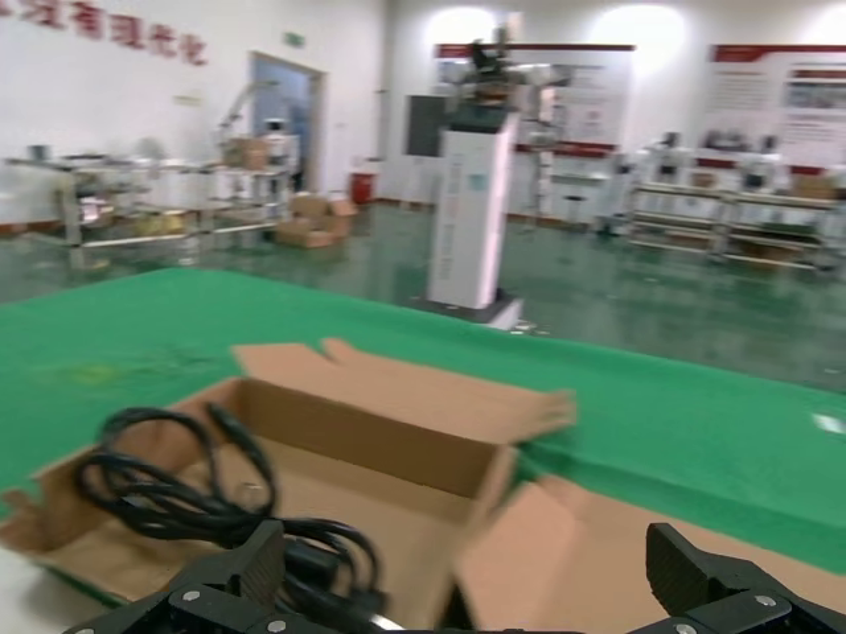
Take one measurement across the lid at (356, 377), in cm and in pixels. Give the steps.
Physical size ~ 30.9 cm
Opposite edges: (236, 349), (561, 426)
Size in the image = sqrt((561 - 236)**2 + (426 - 349)**2) = 334 px
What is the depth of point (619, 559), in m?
0.338
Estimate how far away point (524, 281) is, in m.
4.374
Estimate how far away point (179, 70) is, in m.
4.838
